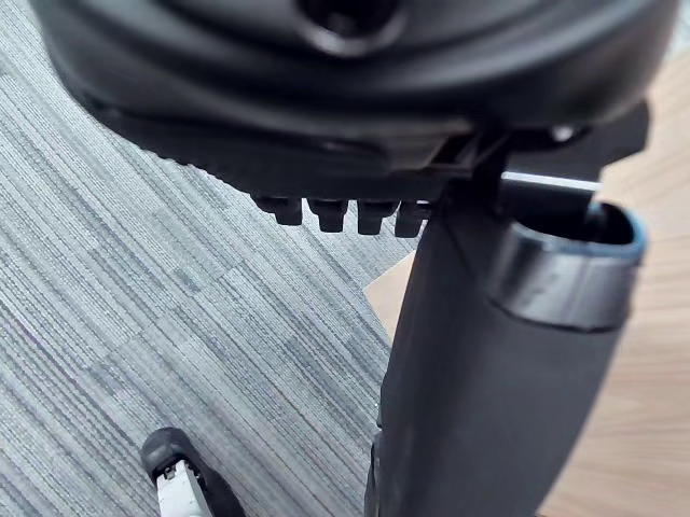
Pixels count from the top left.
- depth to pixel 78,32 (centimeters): 3.8
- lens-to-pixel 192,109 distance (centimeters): 4.4
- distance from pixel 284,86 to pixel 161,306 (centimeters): 53.2
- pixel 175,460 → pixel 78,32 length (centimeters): 50.3
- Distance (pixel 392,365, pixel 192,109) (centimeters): 6.3
